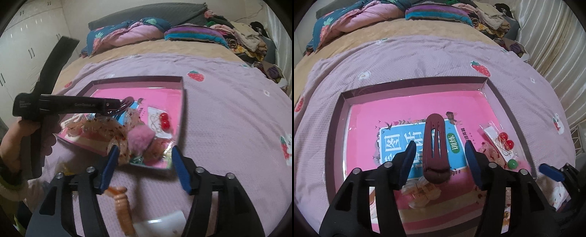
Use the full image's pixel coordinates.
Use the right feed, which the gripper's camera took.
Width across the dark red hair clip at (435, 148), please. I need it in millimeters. 33 millimetres.
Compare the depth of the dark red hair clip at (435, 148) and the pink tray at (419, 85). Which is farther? The pink tray.
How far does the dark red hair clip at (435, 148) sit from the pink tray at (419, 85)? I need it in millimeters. 114 millimetres.
